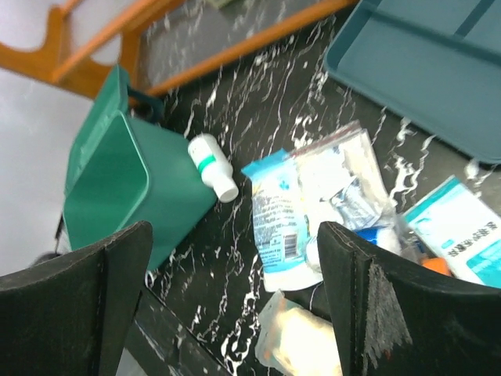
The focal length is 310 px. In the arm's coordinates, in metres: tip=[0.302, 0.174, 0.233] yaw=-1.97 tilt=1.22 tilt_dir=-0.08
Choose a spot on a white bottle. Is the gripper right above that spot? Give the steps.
White bottle: pixel (213, 164)
Going straight down, the gripper lands at: (374, 242)
Offset right in the image ≈ -0.189 m
Offset up in the image ≈ 0.109 m
Image right, in the arm's axes = (cos(yaw), sin(yaw)) = (cos(-1.97), sin(-1.97)) = (-0.389, -0.921)
Image up, in the arm's axes = (-sin(yaw), cos(yaw)) = (0.921, -0.389)
Move = offset right × image right + offset up × image up = -0.189 × (-0.389, -0.921) + 0.109 × (0.921, -0.389) = (0.174, 0.132) m
Goal = tip + move = (0.302, 0.174) + (0.174, 0.132) = (0.476, 0.306) m
Length of the move = √(0.174² + 0.132²) = 0.218 m
Lined up (within 0.02 m)? 0.218 ≥ 0.02, so no
